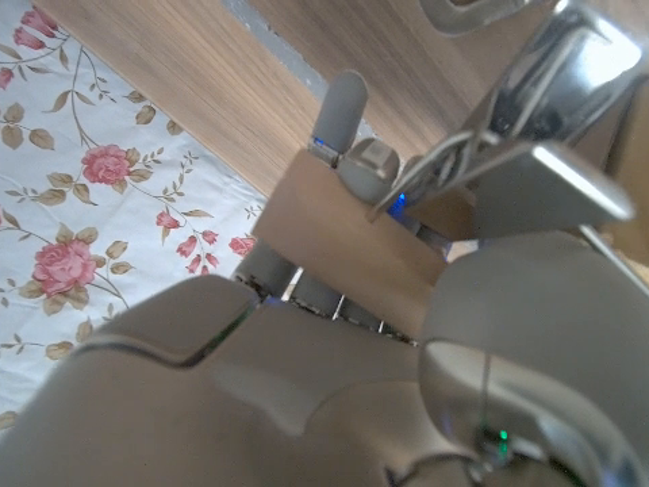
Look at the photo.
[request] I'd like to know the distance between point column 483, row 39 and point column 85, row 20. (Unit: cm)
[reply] 38.6 cm
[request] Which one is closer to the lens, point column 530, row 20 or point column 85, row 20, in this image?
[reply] Point column 530, row 20
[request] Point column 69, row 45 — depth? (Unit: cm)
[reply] 41.3 cm
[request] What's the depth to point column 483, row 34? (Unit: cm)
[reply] 11.7 cm
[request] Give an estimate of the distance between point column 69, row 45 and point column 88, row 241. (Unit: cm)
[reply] 21.8 cm
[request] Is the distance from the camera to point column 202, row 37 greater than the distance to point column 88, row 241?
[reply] No
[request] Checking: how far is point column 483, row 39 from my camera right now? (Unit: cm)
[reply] 11.9 cm
